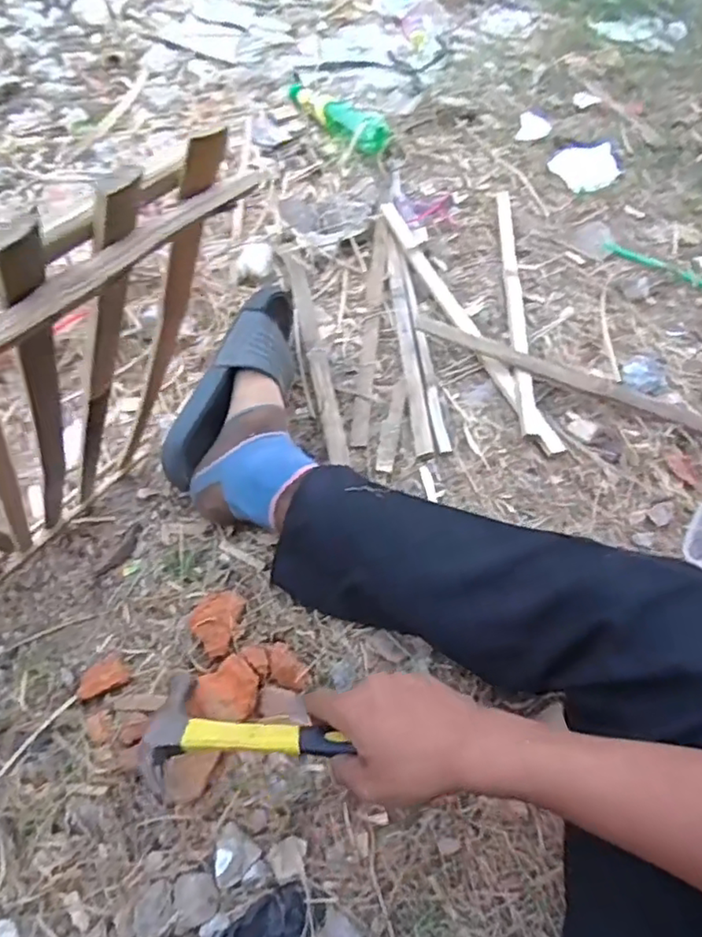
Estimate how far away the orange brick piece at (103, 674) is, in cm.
56.3
